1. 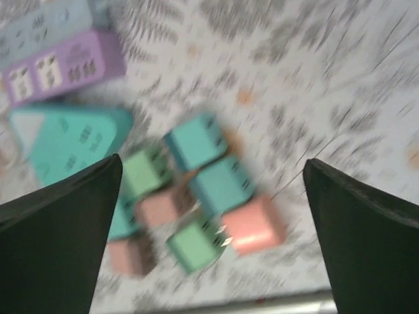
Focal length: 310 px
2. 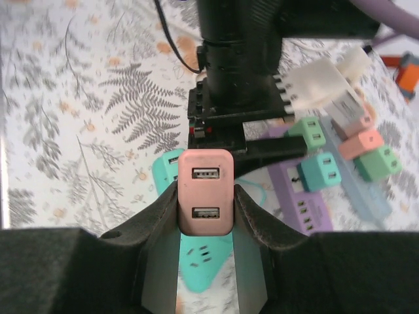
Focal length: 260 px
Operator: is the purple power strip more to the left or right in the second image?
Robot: right
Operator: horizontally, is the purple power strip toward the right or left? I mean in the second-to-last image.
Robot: left
